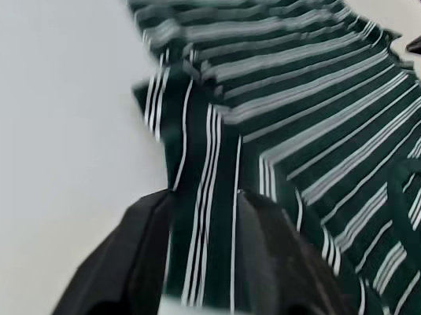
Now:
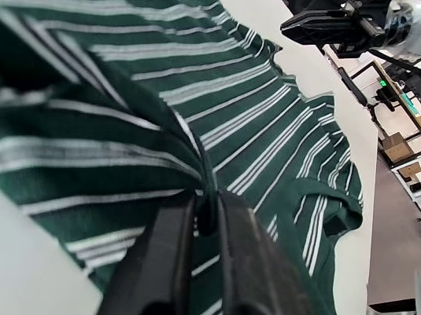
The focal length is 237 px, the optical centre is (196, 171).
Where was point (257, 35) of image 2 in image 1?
[377, 26]
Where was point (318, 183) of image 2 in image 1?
out of view
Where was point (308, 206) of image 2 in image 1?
[417, 182]
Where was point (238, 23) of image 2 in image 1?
[358, 16]
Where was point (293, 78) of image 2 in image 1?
[410, 65]
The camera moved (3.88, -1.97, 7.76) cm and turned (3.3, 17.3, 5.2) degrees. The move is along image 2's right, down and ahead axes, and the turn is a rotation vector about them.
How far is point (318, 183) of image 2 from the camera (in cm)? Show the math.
Match in image 1: out of view, so can't triangulate
Depth by eye ≈ 23.8 cm
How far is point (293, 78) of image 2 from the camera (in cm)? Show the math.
Match in image 1: (410, 65)
Lens distortion: small
Corrected for the turn = (410, 65) rotated by (-3.3, -17.3, -5.2) degrees = (295, 86)
Disparity in y = 86 − 78 = 8 px, too small to triangulate
Depth by eye ≈ 33.2 cm
